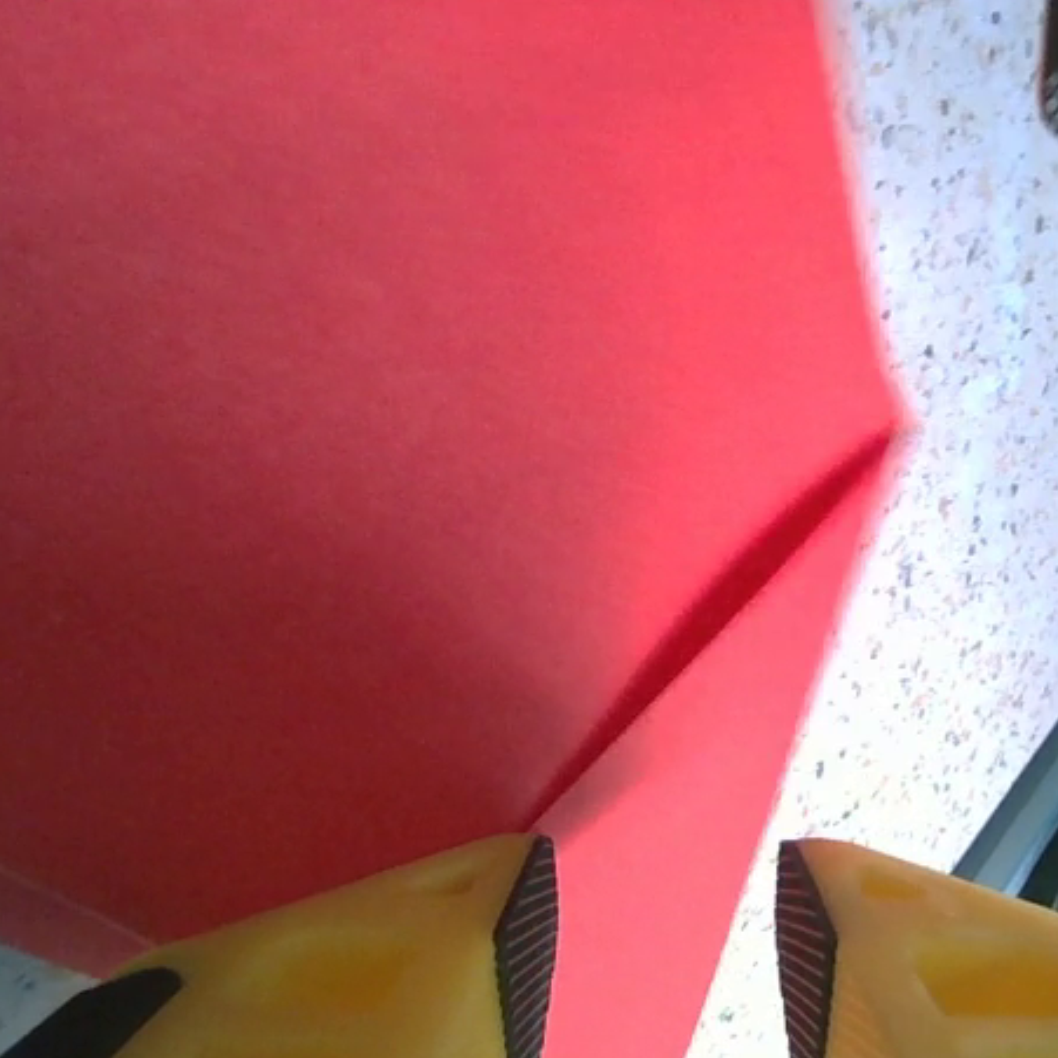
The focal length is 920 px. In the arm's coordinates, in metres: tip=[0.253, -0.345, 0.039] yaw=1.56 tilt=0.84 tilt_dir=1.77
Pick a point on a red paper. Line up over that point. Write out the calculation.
Red paper: pixel (397, 376)
Going straight down, the gripper lands at: (492, 773)
Gap right in the image ≈ -0.009 m
Gap up in the image ≈ 0.049 m
Image right, in the arm's axes = (cos(yaw), sin(yaw)) = (cos(1.56), sin(1.56)) = (0.011, 1.000)
Image up, in the arm's axes = (-sin(yaw), cos(yaw)) = (-1.000, 0.011)
Move = gap right × image right + gap up × image up = -0.009 × (0.011, 1.000) + 0.049 × (-1.000, 0.011) = (-0.049, -0.008) m
New position = tip + move = (0.253, -0.345) + (-0.049, -0.008) = (0.204, -0.353) m
Length of the move = √((-0.049)² + (-0.008)²) = 0.050 m
Lined up before moving (within 0.02 m)? 0.050 ≥ 0.02, so no
